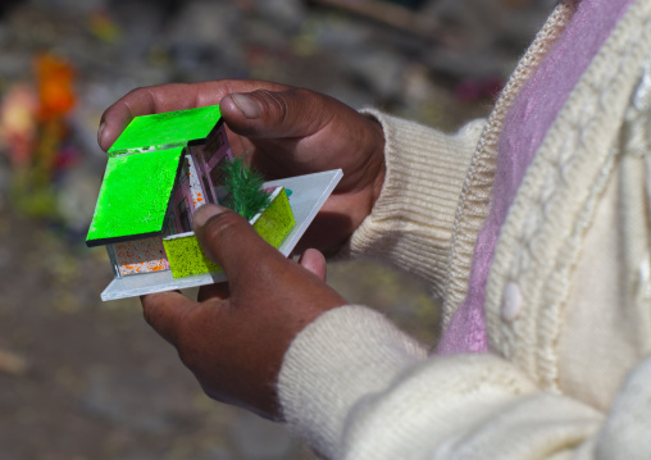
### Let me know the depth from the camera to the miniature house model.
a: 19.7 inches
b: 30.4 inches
a

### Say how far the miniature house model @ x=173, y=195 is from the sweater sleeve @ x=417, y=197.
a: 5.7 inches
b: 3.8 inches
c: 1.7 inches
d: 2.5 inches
a

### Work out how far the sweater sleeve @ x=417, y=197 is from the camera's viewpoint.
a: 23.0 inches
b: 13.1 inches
a

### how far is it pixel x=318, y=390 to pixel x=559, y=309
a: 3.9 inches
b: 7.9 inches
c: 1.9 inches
a

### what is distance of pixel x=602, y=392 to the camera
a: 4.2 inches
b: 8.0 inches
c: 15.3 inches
c

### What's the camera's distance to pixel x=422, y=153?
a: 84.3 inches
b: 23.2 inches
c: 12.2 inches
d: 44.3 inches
b

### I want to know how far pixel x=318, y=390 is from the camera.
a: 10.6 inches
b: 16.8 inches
b

